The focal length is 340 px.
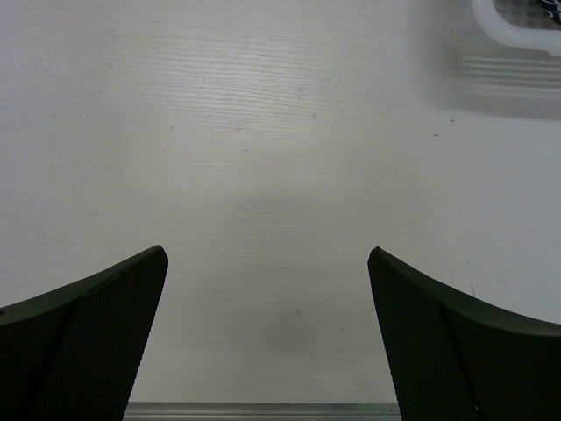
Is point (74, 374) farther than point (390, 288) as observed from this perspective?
No

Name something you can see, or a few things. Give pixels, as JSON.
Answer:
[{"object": "basket", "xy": [518, 26]}]

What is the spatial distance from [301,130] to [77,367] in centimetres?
29.6

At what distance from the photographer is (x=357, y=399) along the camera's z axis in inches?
15.18

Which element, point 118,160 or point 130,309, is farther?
point 118,160

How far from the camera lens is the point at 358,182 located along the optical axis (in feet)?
1.161

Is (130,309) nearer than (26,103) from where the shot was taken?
Yes

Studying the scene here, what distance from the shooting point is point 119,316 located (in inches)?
4.27

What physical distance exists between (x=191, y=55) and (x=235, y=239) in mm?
187

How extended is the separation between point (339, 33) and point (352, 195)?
0.524 ft

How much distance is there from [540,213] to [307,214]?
0.827 ft

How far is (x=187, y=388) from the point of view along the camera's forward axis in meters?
0.376

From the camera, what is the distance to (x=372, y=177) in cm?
35.4

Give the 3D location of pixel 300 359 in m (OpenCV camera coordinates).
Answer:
(0.021, 0.158, 0.376)

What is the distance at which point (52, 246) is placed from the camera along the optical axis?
13.81 inches

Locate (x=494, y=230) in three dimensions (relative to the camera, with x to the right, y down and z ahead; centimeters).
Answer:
(23.0, 1.5, 36.6)

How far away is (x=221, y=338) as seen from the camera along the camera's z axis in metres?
0.370

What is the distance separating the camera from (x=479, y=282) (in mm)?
372
